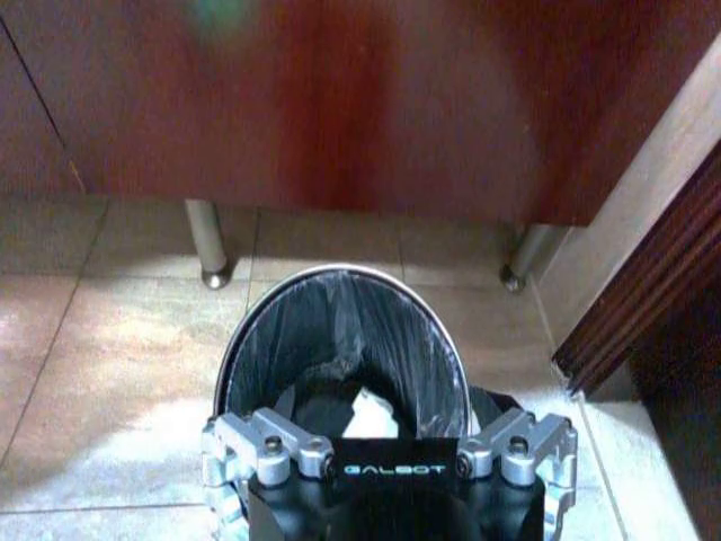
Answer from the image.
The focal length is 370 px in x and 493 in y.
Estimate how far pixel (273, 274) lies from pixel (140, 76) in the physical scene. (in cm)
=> 35.4
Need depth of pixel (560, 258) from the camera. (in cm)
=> 68.8
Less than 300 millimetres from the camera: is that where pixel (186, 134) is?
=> No.
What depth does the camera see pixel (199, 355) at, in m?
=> 0.616
